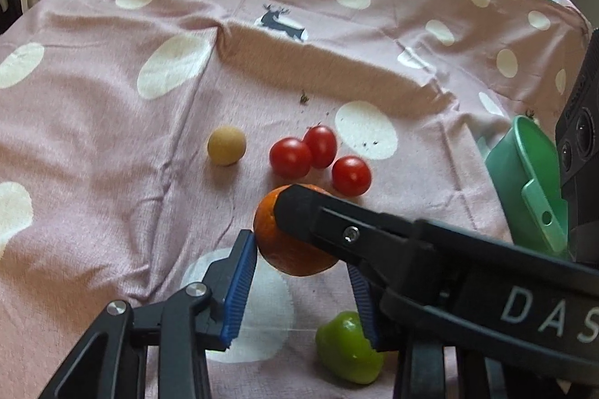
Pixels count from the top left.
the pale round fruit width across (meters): 0.026
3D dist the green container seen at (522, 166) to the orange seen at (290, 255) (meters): 0.226
